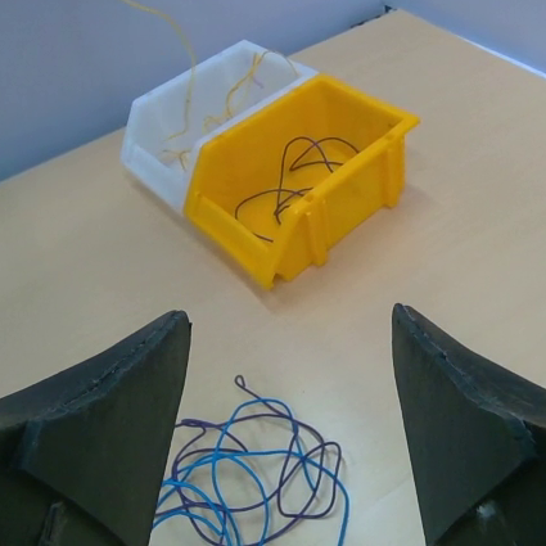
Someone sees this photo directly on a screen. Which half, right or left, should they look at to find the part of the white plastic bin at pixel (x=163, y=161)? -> Left.
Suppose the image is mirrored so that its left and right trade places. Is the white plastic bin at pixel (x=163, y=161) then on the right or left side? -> Right.
